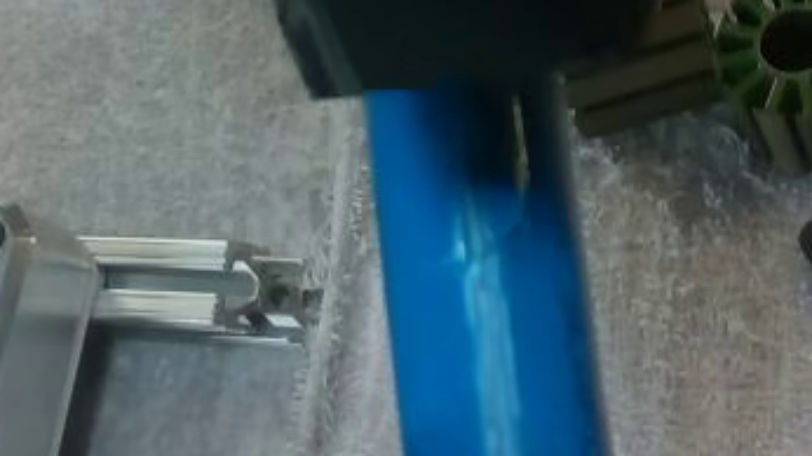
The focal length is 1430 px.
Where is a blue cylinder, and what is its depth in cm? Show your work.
Pixel: (486, 292)
Edge pixels: (398, 385), (593, 358)
Apparent span = sqrt((593 - 398)^2 + (385 - 358)^2) = 197 px
True span ≈ 1.4 cm
Distance = focal length * true span / apparent span = 1430 * 1.4 / 197 = 10.2 cm
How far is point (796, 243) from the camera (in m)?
0.367
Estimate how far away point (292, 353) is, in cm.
40.6
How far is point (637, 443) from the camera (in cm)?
36.2
